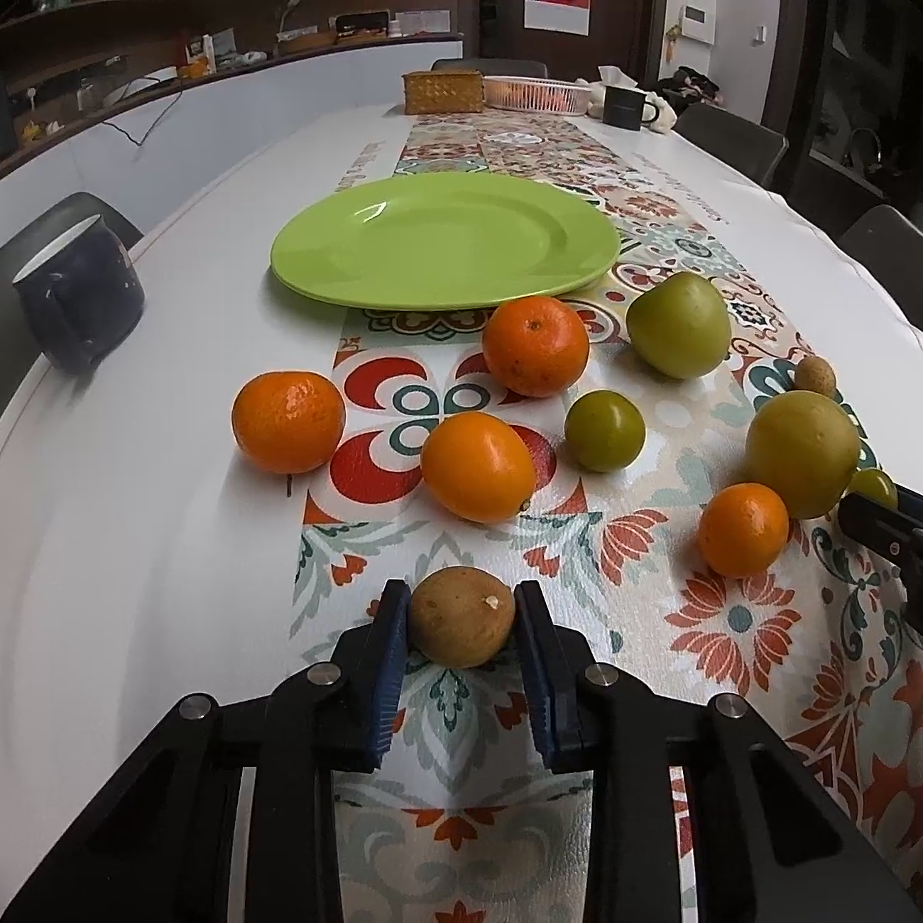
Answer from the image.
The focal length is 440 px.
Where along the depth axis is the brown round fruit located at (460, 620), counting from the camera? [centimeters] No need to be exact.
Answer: Around 9cm.
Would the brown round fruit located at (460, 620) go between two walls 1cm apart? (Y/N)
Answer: N
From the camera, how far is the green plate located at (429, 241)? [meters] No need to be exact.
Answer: I'd estimate 0.25m.
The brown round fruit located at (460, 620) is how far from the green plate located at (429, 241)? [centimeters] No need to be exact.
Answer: About 24cm apart.
